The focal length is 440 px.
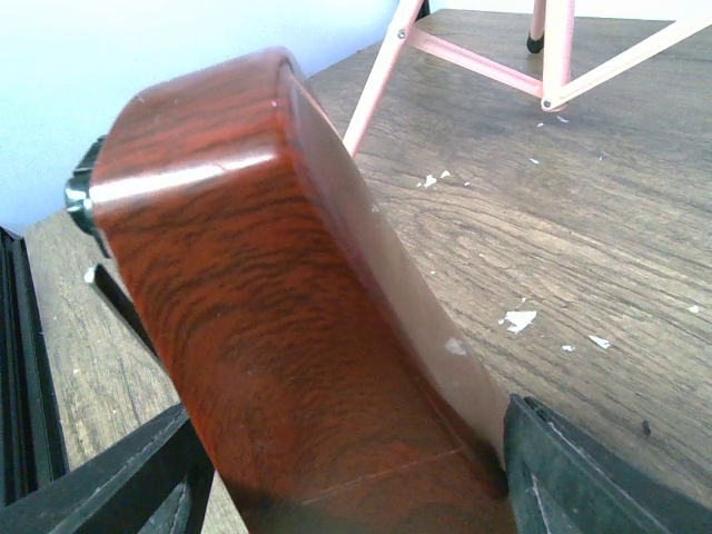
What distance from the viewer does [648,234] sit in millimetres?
275

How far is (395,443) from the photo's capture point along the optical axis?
0.077 metres

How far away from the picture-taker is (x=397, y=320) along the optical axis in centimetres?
6.8

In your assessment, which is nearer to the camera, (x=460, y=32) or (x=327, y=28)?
(x=460, y=32)

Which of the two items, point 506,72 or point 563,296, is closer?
point 563,296

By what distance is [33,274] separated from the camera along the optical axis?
433 millimetres

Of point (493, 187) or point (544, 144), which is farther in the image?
point (544, 144)

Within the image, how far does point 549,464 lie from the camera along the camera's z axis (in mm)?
73

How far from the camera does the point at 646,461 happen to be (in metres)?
0.187

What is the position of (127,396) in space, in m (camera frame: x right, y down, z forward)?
(-0.151, 0.086, 0.287)

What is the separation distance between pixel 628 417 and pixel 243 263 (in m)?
0.214

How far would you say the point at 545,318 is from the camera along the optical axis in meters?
0.250

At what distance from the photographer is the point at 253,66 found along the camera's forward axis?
66mm

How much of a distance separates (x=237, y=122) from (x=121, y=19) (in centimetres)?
61.9

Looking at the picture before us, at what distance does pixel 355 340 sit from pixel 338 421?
0.054 feet

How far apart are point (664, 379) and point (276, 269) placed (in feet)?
0.742

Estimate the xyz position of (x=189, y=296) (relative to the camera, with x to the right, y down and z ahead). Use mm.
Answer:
(-23, 4, 62)
